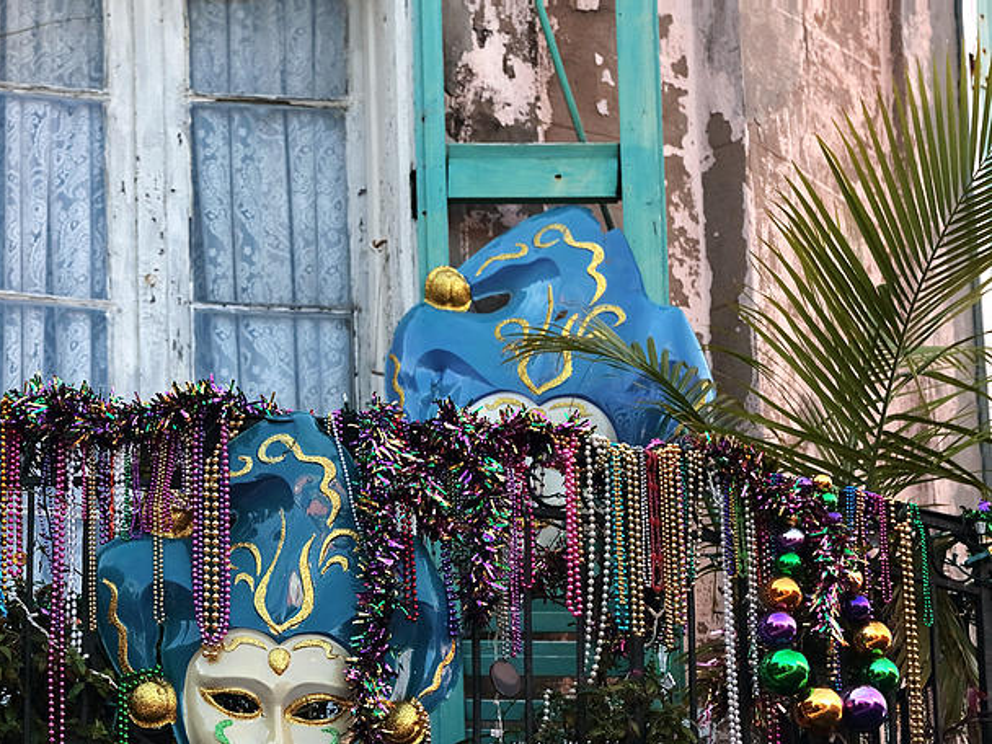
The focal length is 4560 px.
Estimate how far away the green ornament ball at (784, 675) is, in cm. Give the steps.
Endpoints: (759, 672), (810, 672)
Actual span: about 12.8 cm
Span in pixels = 810 - 759 = 51 px
Distance = focal length * actual span / span in pixels = 4560 * 12.8 / 51 = 1144.5 cm
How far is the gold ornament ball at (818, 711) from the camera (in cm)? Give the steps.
Endpoints: (794, 708), (843, 708)
Actual span: about 12.2 cm
Span in pixels = 843 - 794 = 49 px
Distance = focal length * actual span / span in pixels = 4560 * 12.2 / 49 = 1135.3 cm
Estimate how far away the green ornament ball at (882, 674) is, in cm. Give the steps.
Endpoints: (868, 663), (898, 684)
Actual span: about 9.2 cm
Span in pixels = sqrt((898 - 868)^2 + (684 - 663)^2) = 37 px
Distance = focal length * actual span / span in pixels = 4560 * 9.2 / 37 = 1133.8 cm
